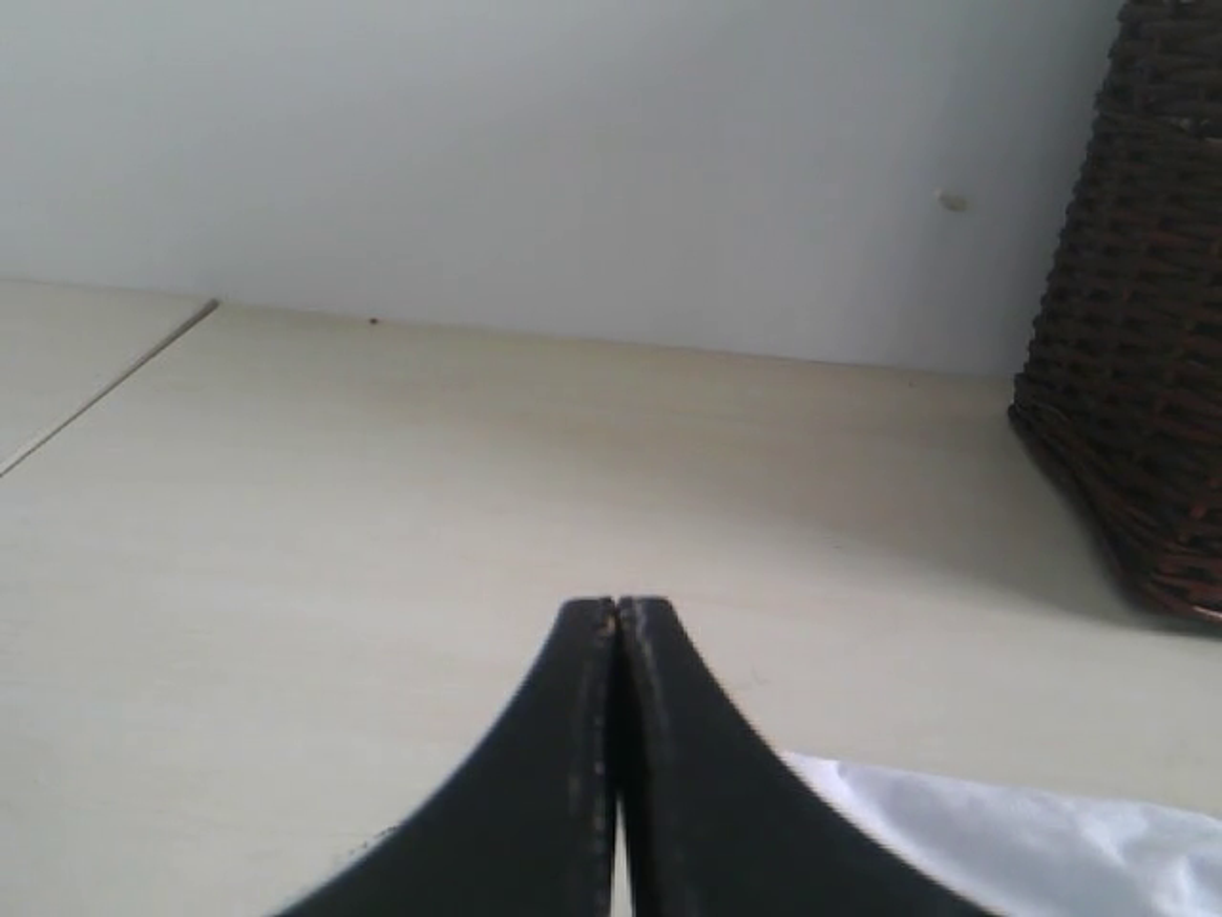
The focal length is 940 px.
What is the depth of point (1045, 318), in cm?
57.8
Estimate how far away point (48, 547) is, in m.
0.46
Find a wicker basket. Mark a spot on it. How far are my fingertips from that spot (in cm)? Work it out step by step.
Where the fingertips would meet: at (620, 666), depth ≈ 12.0 cm
Wicker basket: at (1117, 392), depth ≈ 49.1 cm
Ahead = object depth - fingertip depth = 49.1 - 12.0 = 37.1 cm
Right of the fingertips ≈ 26.3 cm
Down from the fingertips ≈ -4.4 cm
Straight-line distance = √(ahead² + right² + down²) = √(37.1² + 26.3² + (-4.4)²) = 45.7 cm
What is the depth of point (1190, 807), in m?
0.36
